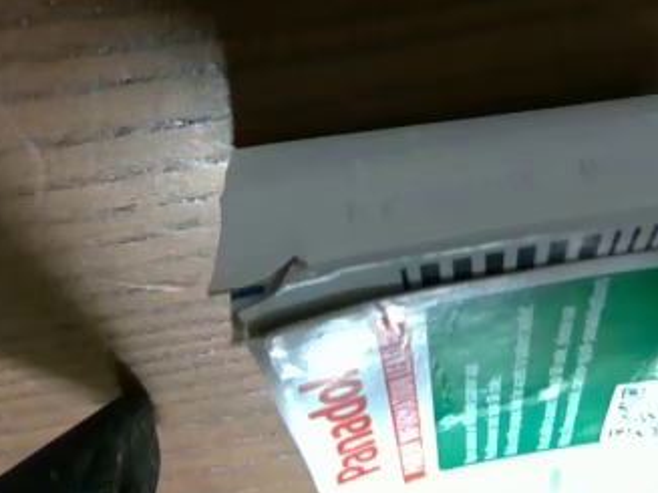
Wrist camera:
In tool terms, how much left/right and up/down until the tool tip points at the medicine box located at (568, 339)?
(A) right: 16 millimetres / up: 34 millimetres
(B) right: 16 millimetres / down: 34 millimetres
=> A
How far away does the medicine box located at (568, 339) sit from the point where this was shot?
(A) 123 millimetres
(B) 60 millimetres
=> B
